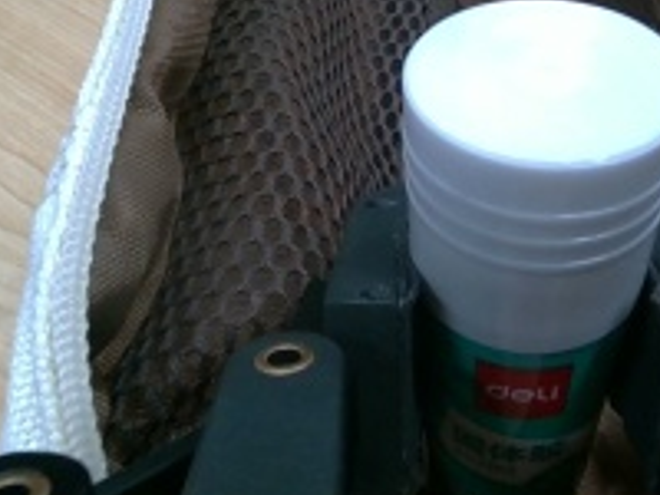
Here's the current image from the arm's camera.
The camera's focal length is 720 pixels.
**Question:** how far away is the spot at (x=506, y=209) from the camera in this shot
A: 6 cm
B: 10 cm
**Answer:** A

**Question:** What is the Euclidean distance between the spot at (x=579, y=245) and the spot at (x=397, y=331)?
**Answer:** 2 cm.

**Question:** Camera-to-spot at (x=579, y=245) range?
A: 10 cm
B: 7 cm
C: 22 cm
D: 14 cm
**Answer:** B

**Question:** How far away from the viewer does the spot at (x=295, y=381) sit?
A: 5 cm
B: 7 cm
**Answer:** B

